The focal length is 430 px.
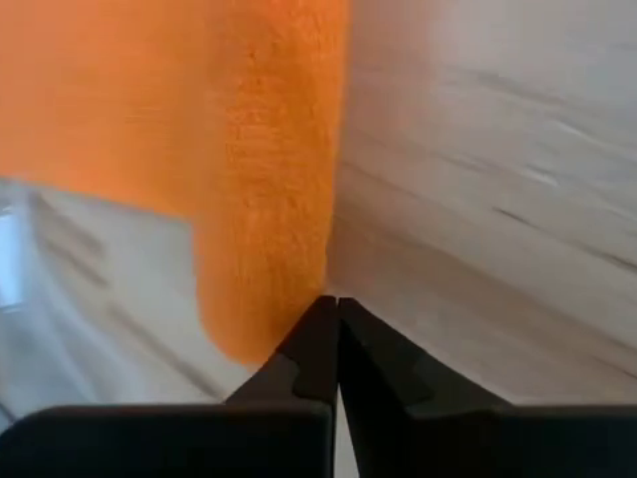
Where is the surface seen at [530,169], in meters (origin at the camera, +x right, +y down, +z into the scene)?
(0.044, -0.014, 0.091)

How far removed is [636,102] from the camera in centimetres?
7.9

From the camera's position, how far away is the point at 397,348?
76 millimetres

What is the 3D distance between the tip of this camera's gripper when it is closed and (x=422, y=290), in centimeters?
2.4

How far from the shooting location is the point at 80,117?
16.1 centimetres

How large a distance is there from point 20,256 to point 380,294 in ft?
0.728

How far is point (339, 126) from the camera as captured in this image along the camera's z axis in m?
0.109

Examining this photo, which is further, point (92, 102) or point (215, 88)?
point (92, 102)

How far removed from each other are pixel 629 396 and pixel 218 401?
0.478 feet

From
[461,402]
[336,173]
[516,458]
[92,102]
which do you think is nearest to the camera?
[516,458]

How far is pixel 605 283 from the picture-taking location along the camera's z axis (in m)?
0.092

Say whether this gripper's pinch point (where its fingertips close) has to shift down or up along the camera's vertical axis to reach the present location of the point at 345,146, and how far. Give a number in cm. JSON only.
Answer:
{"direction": "up", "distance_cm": 4.3}

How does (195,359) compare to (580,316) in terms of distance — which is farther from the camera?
(195,359)

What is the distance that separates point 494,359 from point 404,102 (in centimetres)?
6.7

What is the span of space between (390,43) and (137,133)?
0.096 meters

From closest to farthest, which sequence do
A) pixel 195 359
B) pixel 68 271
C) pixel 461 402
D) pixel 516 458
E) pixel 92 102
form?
pixel 516 458 → pixel 461 402 → pixel 92 102 → pixel 195 359 → pixel 68 271

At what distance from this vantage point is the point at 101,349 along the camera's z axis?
0.224 metres

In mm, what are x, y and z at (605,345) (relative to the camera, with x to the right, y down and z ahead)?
(62, 23, 96)

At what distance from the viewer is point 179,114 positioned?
13.4 centimetres

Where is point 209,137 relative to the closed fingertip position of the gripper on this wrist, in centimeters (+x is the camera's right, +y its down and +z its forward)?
(-3.7, -4.9, 1.7)

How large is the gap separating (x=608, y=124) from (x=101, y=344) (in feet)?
0.766

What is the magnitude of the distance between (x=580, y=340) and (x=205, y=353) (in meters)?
0.133

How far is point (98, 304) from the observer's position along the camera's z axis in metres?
0.207

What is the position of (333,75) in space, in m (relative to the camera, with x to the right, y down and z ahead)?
(0.004, -0.040, 0.104)

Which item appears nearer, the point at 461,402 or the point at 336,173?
the point at 461,402

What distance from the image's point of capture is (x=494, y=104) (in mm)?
90

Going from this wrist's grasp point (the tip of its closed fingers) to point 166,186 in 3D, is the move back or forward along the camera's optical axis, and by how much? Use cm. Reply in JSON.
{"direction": "forward", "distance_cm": 4.0}
